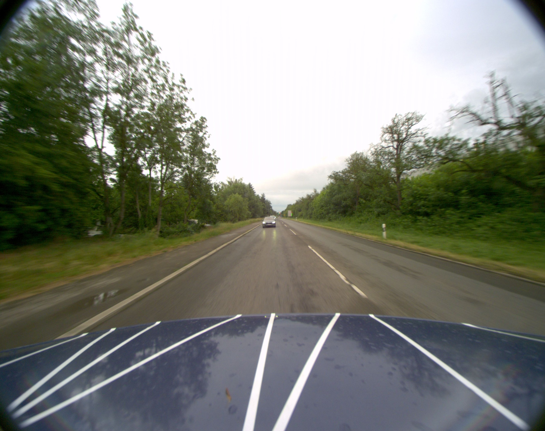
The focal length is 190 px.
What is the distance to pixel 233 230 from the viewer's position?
21391 millimetres

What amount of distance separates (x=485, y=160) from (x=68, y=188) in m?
19.2

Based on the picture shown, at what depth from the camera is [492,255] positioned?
24.0 ft

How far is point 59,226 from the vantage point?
721 cm

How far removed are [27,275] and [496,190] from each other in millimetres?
21080

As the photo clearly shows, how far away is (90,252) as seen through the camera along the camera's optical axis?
23.7 feet

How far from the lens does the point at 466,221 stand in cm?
1113

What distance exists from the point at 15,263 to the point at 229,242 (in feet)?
26.9

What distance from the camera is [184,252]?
8549 mm

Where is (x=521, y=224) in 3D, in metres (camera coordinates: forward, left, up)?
(8.82, -11.41, -0.33)

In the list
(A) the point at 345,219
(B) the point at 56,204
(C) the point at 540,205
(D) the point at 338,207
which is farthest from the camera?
(D) the point at 338,207

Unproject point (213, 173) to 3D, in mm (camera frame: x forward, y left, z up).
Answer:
(21747, 6881, 4952)

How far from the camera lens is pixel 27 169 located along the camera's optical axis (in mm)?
5573

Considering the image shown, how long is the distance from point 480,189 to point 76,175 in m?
20.6

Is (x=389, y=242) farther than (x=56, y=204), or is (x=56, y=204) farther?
(x=389, y=242)

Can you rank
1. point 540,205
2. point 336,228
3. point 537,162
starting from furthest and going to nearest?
point 336,228
point 540,205
point 537,162

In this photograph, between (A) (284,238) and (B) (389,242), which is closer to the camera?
(B) (389,242)

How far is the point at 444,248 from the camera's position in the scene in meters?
9.39

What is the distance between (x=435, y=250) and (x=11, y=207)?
1620cm

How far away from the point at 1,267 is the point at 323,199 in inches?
1553

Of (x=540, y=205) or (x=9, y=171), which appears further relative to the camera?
(x=540, y=205)

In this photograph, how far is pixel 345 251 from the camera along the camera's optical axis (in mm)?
9019

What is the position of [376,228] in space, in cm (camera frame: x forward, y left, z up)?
(1862, -1005, -103)
